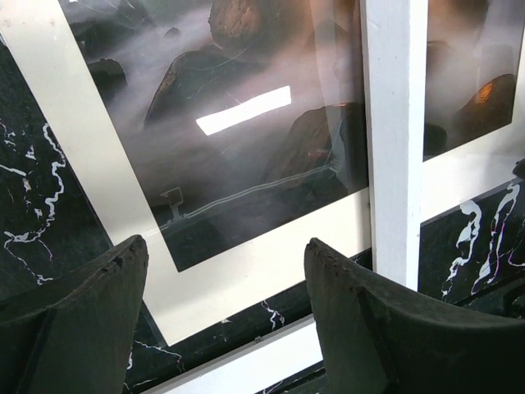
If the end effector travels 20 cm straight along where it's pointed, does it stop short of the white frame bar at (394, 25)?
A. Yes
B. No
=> B
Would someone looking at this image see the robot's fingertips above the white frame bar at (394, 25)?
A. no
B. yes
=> A
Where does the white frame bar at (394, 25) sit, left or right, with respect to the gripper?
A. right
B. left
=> A
